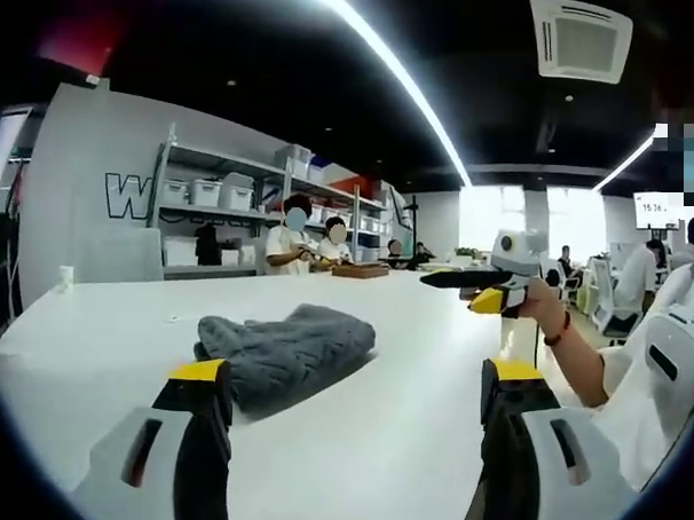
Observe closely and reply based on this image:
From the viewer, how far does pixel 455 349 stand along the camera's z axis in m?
0.379

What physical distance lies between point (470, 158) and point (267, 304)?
4.884m

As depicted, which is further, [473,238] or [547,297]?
[473,238]

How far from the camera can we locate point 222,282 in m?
0.958

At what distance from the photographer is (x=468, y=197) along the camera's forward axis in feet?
17.173

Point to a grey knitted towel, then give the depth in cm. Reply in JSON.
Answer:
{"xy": [288, 352], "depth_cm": 26.2}

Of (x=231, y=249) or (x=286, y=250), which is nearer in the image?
(x=286, y=250)

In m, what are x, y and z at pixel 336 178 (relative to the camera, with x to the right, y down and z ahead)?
(-0.215, -1.575, 4.493)

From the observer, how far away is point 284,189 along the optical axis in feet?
8.808

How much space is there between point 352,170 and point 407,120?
1994 millimetres

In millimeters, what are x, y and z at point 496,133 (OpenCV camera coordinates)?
(2405, -2043, 2978)

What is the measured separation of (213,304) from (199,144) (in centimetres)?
263.4

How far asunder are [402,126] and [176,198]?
10.277 ft

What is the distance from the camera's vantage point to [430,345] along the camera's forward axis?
410 millimetres

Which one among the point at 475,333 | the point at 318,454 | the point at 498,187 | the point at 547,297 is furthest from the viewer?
the point at 498,187

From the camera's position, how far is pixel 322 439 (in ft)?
0.573

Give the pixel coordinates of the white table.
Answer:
(120, 325)

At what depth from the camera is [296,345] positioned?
0.919 ft

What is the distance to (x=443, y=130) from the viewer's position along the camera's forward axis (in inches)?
103.07
